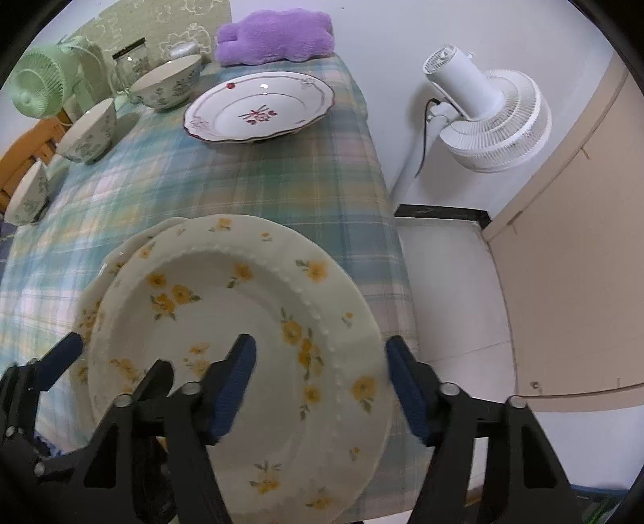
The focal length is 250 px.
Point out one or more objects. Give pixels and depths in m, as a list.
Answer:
- white fan (490,108): 0.310 m
- red-flower plate (257,108): 0.257 m

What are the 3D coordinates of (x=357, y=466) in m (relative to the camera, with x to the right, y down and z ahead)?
(0.018, 0.090, 0.091)

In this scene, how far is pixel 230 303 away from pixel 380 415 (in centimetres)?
10.7

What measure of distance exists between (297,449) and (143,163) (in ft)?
1.123

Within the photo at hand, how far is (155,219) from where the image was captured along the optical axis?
0.655 feet

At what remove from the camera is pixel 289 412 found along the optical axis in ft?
0.430

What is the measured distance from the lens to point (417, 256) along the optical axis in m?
1.012

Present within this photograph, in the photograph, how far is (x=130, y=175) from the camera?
0.737 feet

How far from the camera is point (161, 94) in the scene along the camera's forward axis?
226 mm

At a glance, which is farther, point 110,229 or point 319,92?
point 319,92

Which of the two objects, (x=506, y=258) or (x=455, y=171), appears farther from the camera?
(x=506, y=258)

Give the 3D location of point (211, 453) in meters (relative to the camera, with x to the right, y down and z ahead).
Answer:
(-0.071, 0.115, 0.119)

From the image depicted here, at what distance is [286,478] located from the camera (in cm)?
10.3

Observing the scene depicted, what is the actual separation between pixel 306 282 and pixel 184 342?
9.7cm

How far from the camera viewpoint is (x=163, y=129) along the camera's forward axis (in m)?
0.256

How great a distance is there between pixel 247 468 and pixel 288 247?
0.456ft

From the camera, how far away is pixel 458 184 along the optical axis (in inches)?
33.13

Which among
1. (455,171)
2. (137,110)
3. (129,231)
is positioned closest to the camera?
(129,231)
